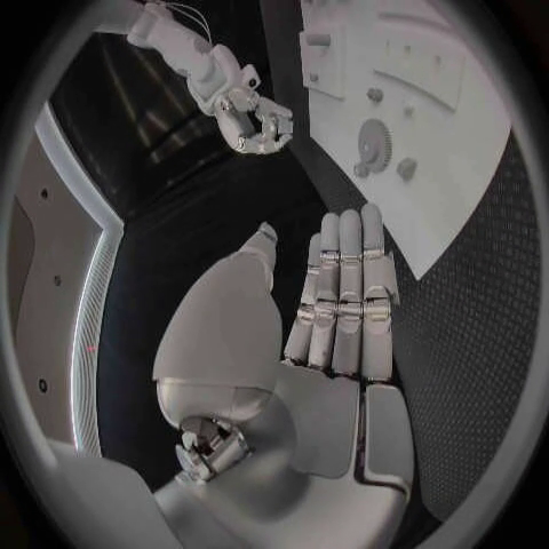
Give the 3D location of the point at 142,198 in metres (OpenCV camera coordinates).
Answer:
(-1.614, -0.748, 1.385)

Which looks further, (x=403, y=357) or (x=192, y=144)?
(x=192, y=144)

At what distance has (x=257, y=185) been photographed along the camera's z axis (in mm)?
1026

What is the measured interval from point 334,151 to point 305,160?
0.133 meters

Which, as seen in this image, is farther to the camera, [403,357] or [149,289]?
[149,289]

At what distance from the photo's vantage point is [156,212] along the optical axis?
1.325 metres

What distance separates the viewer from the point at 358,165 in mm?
206

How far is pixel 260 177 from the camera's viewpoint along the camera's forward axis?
3.493 ft

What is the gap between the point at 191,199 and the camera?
3.936 feet

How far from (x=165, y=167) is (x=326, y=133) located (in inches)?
71.09

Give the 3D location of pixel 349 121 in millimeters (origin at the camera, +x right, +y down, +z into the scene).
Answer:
(123, -206, 196)

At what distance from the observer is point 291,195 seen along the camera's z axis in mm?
893

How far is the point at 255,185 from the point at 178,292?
29.68 inches

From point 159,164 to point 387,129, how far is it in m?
1.954

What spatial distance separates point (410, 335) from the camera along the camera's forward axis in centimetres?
17.9

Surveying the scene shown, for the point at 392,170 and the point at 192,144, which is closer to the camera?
the point at 392,170

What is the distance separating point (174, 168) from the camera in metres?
1.345

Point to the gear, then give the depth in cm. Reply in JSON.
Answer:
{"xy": [375, 143], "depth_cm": 15.7}
